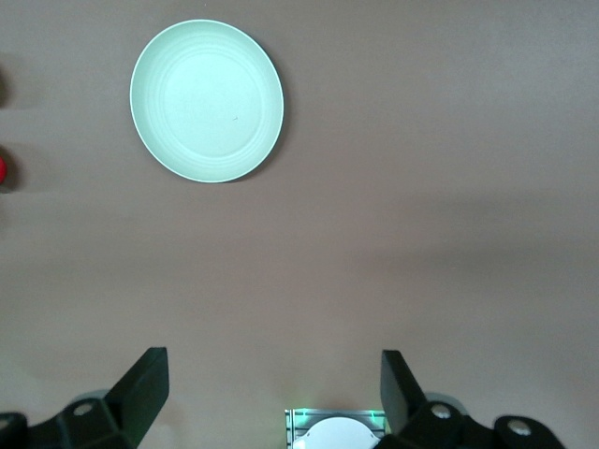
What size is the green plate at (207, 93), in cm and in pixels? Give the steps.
Actual span: about 22.8 cm
Edges: (206, 20), (206, 181)
Span in pixels = 181 - 20 = 161 px
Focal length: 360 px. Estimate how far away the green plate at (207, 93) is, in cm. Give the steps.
Distance = focal length * actual span / span in pixels = 360 * 22.8 / 161 = 51.0 cm
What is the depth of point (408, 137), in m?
0.55
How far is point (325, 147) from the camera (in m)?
0.56
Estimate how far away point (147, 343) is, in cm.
68.3
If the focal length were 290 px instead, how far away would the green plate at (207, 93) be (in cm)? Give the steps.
Distance = focal length * actual span / span in pixels = 290 * 22.8 / 161 = 41.1 cm
